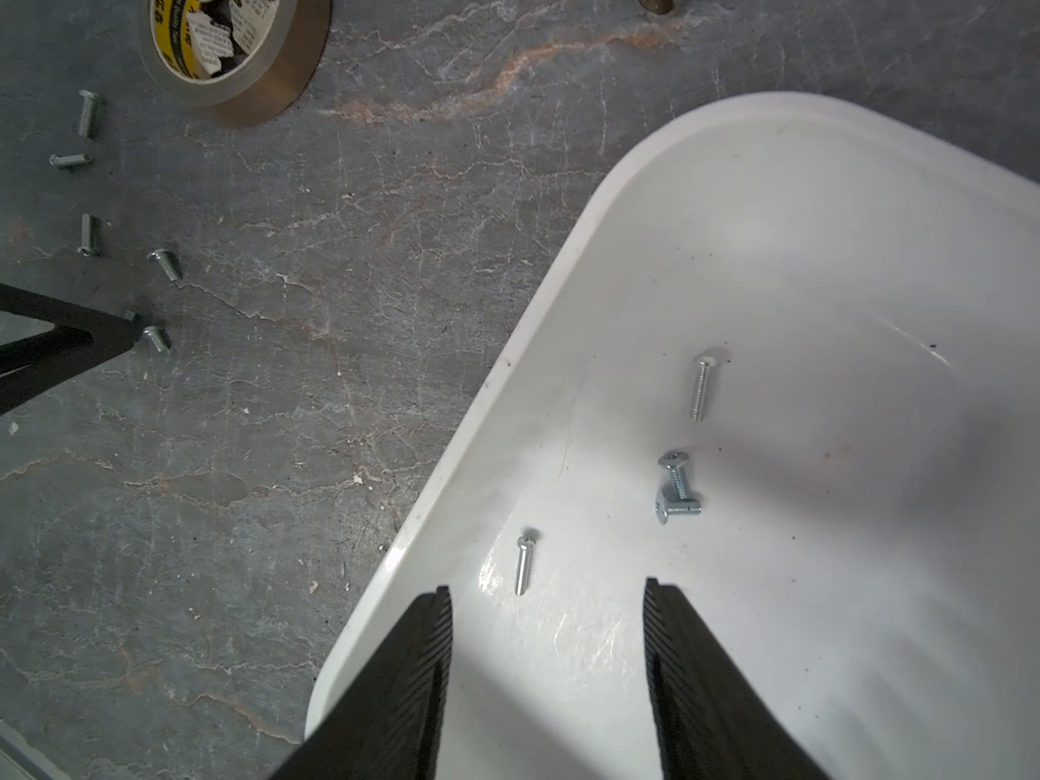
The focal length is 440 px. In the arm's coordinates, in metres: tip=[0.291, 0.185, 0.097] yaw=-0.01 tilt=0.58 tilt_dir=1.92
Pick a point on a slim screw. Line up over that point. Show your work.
Slim screw: at (64, 160)
Going straight down, the gripper lands at: (595, 527)
Gap right in the image ≈ -0.312 m
Gap up in the image ≈ 0.177 m
Image right, in the arm's axes = (cos(yaw), sin(yaw)) = (cos(-0.01), sin(-0.01)) = (1.000, -0.010)
Image up, in the arm's axes = (-sin(yaw), cos(yaw)) = (0.010, 1.000)
Move = gap right · image right + gap up · image up = -0.312 · (1.000, -0.010) + 0.177 · (0.010, 1.000) = (-0.310, 0.180) m
Goal = tip + move = (0.291, 0.185) + (-0.310, 0.180) = (-0.019, 0.365) m
Distance to move = √((-0.310)² + 0.180²) = 0.358 m
Lined up before the move (within 0.02 m)? 0.358 ≥ 0.02, so no
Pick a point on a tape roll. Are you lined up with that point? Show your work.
Tape roll: at (238, 88)
Going straight down, the gripper lands at: (595, 527)
Gap right in the image ≈ -0.168 m
Gap up in the image ≈ 0.184 m
Image right, in the arm's axes = (cos(yaw), sin(yaw)) = (cos(-0.01), sin(-0.01)) = (1.000, -0.010)
Image up, in the arm's axes = (-sin(yaw), cos(yaw)) = (0.010, 1.000)
Move = gap right · image right + gap up · image up = -0.168 · (1.000, -0.010) + 0.184 · (0.010, 1.000) = (-0.166, 0.186) m
Goal = tip + move = (0.291, 0.185) + (-0.166, 0.186) = (0.125, 0.371) m
Distance to move = √((-0.166)² + 0.186²) = 0.249 m
Lined up (within 0.02 m)? 0.249 ≥ 0.02, so no
